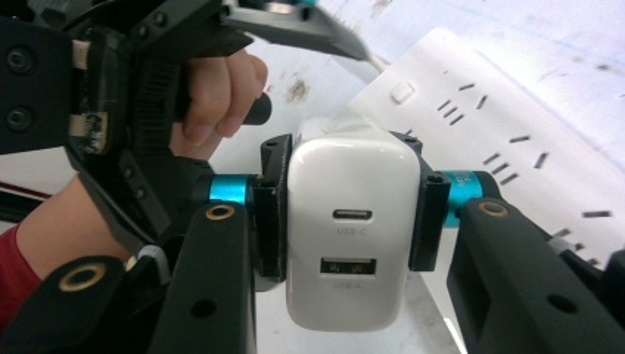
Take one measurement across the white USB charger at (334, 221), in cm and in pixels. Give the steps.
True span ≈ 3.4 cm
Endpoints: (287, 221), (414, 223)
Span in the image = √((414 − 287)² + (223 − 221)²) = 127 px
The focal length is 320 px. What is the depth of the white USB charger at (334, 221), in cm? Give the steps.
Depth = focal length × true span / span in the image = 320 × 3.4 / 127 = 8.6 cm
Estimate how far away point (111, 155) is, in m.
0.135
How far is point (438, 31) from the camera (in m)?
0.196
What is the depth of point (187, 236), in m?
0.065
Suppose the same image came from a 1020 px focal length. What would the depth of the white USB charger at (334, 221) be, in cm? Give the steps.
Depth = focal length × true span / span in the image = 1020 × 3.4 / 127 = 27.3 cm
